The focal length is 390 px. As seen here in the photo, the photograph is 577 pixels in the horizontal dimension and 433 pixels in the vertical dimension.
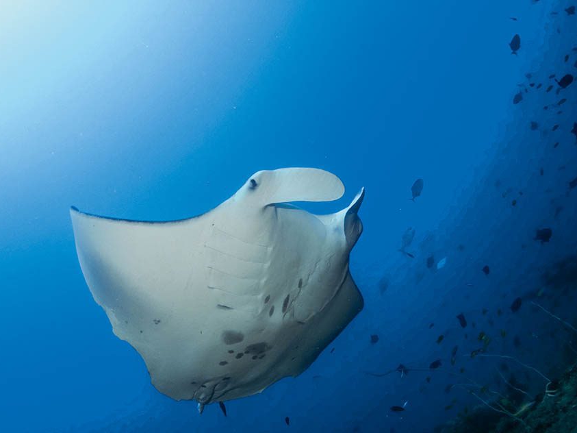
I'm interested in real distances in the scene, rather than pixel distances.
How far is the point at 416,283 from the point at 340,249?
2445 centimetres

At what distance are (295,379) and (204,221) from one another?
24.1 m

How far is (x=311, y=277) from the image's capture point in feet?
9.42

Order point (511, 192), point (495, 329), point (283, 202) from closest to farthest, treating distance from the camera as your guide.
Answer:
point (283, 202), point (495, 329), point (511, 192)

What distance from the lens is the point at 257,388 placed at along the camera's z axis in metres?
3.61

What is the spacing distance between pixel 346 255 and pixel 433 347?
23415mm

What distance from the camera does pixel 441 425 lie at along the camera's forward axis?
1255 cm

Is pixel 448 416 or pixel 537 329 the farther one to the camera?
pixel 448 416

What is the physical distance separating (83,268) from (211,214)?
39.4 inches

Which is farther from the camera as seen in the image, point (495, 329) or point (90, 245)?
point (495, 329)

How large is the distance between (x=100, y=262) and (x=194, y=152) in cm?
2346

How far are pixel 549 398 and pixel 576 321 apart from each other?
1160 cm

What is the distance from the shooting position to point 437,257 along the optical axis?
2547 cm

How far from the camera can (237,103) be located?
918 inches

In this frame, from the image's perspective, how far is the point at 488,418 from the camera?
28.4 feet

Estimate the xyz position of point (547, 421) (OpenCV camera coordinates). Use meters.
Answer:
(1.89, 1.48, 2.78)

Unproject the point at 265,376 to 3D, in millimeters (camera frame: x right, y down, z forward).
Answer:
(-204, 1422, 3504)

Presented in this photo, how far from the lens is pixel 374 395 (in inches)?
913

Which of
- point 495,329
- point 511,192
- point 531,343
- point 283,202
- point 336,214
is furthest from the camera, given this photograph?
point 511,192

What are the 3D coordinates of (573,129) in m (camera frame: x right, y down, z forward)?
(4.65, -1.42, 6.21)

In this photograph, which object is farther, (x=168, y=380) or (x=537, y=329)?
(x=537, y=329)

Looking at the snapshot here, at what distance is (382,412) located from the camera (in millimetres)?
21179

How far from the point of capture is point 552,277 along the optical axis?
513 inches
